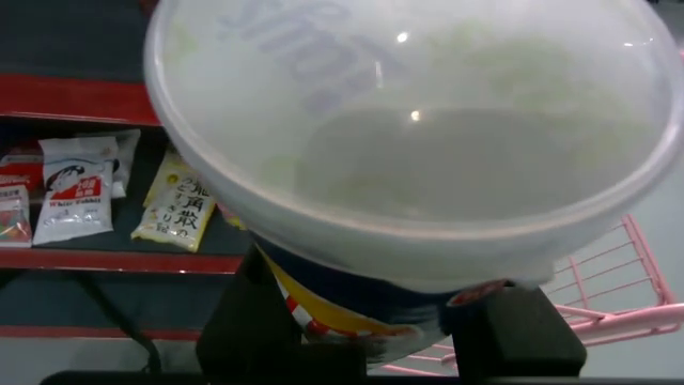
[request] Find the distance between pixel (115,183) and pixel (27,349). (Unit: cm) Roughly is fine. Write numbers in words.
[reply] Sixty-seven centimetres
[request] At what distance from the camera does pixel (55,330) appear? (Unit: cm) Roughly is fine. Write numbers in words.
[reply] Ninety-five centimetres
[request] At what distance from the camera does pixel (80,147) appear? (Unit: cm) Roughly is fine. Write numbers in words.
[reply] Seventy-two centimetres
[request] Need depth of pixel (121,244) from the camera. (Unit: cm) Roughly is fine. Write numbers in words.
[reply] Sixty-seven centimetres
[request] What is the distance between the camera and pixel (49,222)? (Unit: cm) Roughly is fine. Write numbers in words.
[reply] Sixty-seven centimetres
